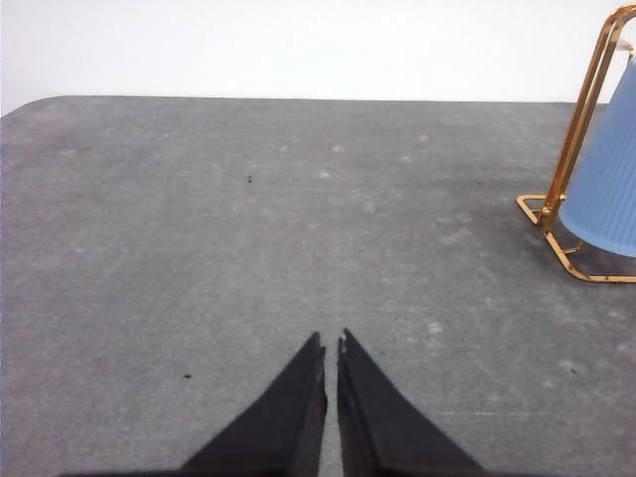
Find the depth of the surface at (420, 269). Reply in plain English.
Close to 33.9cm.
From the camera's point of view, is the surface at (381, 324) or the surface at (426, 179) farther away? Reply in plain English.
It's the surface at (426, 179).
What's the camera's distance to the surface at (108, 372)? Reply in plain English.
25.3cm, roughly.
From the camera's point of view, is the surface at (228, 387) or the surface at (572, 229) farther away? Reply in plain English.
The surface at (572, 229).
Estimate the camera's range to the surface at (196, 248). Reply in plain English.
Looks like 35.5cm.
